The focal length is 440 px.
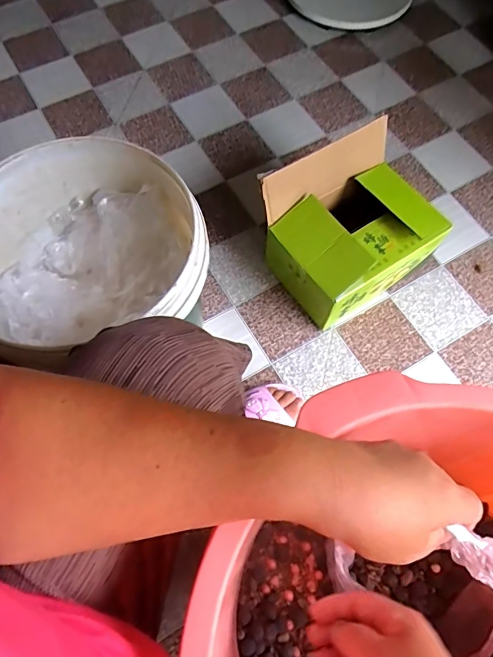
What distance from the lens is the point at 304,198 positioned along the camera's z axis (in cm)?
78.4

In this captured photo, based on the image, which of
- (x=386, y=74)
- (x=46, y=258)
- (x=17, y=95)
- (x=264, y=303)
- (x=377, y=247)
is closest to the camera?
(x=46, y=258)

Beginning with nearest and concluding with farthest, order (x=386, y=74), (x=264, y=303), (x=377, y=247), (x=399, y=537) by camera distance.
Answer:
(x=399, y=537), (x=377, y=247), (x=264, y=303), (x=386, y=74)

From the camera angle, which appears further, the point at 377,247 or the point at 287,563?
the point at 377,247

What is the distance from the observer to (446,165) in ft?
3.340

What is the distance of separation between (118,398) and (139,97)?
1.033 metres

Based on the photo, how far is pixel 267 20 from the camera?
1220 mm

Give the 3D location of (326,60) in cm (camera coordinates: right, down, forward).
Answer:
(21.2, -70.9, 116.2)

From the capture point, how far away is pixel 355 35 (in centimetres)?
116.9

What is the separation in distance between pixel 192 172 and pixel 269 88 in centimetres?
34.2

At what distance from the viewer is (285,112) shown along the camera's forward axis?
1081 millimetres

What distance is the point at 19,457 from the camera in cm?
23.9

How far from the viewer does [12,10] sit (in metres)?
1.068

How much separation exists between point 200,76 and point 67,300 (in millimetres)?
808

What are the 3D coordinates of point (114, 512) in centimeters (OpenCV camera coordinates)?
(-7.4, 10.3, 24.5)

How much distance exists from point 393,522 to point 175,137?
980 mm

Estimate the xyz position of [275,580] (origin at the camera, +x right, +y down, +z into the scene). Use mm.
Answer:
(30, 261, 456)

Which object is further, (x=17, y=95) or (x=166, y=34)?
(x=166, y=34)

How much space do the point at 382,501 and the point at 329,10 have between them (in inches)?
54.11

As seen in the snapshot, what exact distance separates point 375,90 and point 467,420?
1062 millimetres

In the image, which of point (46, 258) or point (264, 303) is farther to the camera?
point (264, 303)

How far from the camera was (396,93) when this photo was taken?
44.62 inches

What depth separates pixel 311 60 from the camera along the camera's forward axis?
3.730 ft
